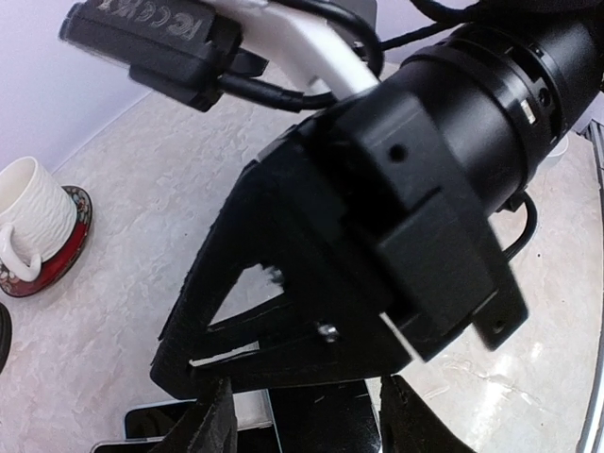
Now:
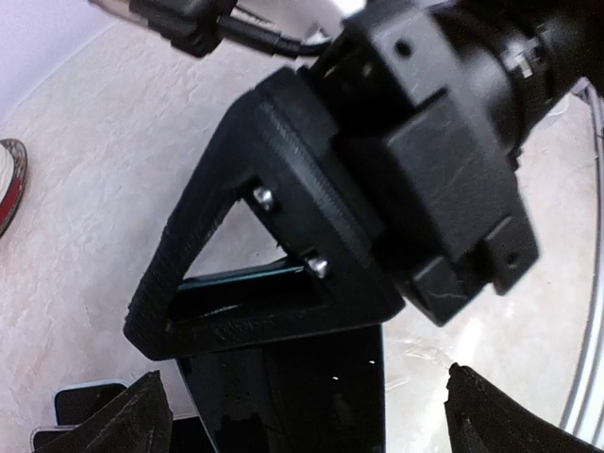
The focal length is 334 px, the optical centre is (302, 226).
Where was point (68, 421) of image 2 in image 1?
[136, 435]
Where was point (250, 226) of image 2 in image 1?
hidden
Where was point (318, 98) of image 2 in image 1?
moved
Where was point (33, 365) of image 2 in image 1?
[100, 389]
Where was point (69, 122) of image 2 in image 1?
[128, 175]
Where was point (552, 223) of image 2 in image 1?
[562, 250]
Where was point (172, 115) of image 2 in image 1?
[228, 173]
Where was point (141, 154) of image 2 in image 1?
[203, 206]
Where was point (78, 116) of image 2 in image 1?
[137, 170]
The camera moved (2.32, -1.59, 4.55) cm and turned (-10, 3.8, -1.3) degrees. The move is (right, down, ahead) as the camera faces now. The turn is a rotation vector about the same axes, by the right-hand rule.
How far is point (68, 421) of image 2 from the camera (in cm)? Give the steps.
In image 1: (136, 435)
Lens distortion: too large to triangulate
Depth ≈ 16.2 cm
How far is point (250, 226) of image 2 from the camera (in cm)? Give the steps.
In image 1: hidden, so can't triangulate
Depth ≈ 24.5 cm
